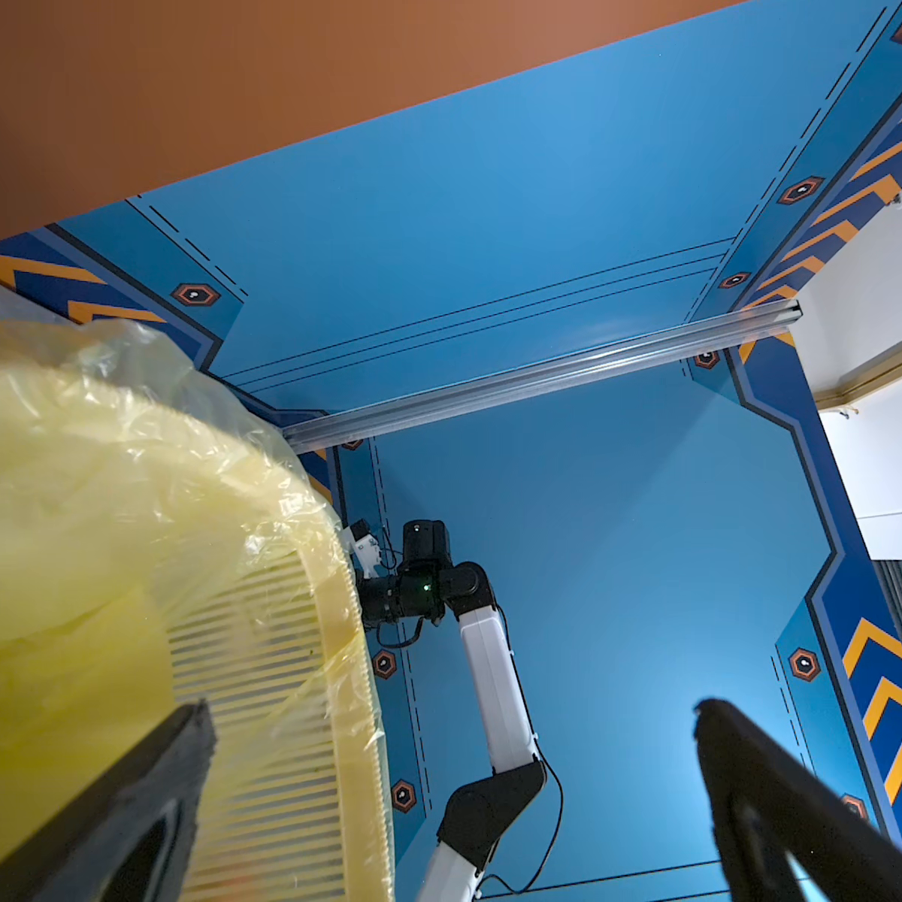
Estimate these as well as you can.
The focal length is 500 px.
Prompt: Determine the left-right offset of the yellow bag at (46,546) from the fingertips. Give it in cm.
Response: Left by 13.0 centimetres.

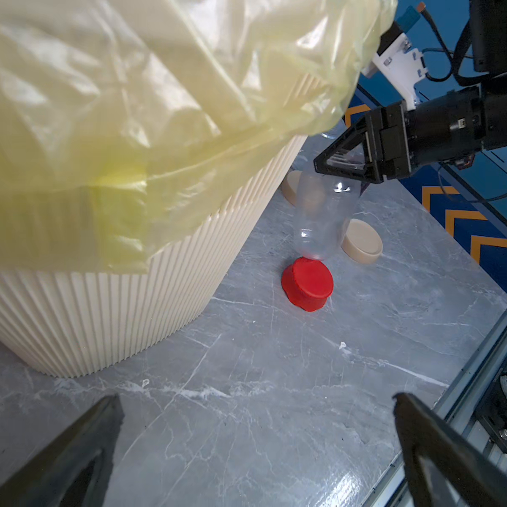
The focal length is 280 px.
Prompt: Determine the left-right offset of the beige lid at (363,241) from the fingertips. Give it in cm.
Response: Right by 17.8 centimetres.

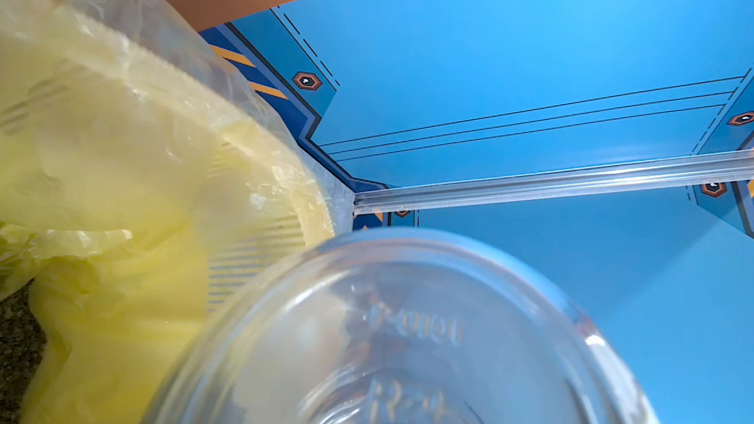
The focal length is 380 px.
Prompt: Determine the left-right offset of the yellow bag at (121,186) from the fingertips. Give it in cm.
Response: Left by 15.5 centimetres.

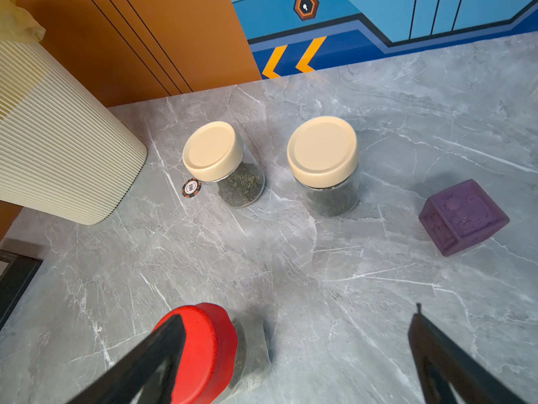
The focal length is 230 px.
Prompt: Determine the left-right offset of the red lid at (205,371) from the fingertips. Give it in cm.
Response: Left by 6.7 centimetres.

